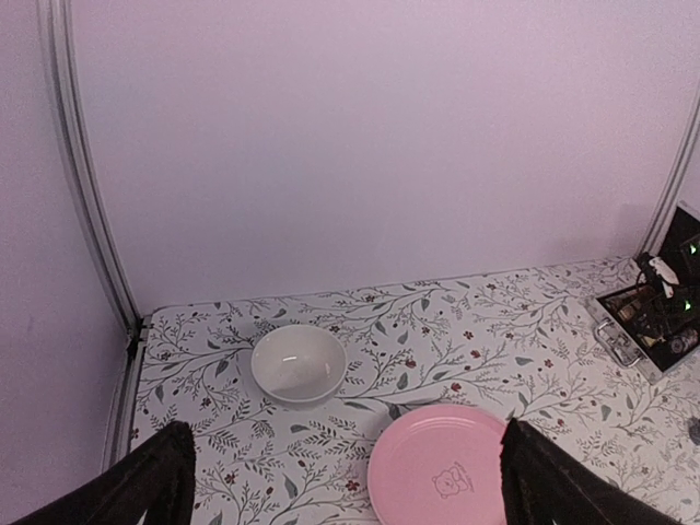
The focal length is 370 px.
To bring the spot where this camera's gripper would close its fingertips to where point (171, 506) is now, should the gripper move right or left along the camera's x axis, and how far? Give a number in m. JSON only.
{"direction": "left", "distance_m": 0.047}

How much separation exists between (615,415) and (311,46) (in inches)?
26.14

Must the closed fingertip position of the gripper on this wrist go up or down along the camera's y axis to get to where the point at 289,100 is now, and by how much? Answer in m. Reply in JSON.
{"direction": "up", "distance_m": 0.247}

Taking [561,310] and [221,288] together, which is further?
[561,310]

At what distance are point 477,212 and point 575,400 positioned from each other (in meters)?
0.34

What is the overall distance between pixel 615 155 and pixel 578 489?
2.523 ft

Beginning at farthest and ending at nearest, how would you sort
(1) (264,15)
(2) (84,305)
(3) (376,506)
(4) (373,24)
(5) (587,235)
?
(5) (587,235)
(2) (84,305)
(4) (373,24)
(1) (264,15)
(3) (376,506)

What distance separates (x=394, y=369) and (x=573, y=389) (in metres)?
0.28

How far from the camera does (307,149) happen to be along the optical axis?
47.5 centimetres

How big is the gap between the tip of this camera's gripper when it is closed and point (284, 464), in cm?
34.9

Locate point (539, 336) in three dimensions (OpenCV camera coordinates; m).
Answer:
(0.325, 0.132, 0.563)

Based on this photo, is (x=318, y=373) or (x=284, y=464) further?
(x=318, y=373)

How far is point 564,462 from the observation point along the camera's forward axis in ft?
0.22

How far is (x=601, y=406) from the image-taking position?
0.44 m

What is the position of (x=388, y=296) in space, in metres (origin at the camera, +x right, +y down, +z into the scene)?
(0.071, 0.067, 0.629)

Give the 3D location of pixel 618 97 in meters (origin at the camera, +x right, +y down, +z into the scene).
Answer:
(0.499, -0.294, 0.516)

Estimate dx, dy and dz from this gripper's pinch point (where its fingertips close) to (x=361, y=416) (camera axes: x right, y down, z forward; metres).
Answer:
(0.018, 0.147, 0.347)

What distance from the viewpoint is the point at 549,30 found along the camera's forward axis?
427 mm

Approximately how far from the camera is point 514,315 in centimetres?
60.3

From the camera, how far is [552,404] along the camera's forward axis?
1.486 ft

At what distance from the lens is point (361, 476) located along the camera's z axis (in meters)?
0.37

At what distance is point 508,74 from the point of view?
0.46 meters

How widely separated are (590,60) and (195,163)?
63.1 cm

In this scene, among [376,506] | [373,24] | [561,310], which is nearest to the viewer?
[376,506]

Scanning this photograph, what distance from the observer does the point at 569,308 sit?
0.62 m

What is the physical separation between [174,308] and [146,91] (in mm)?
346

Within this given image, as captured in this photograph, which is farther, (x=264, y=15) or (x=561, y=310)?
(x=561, y=310)
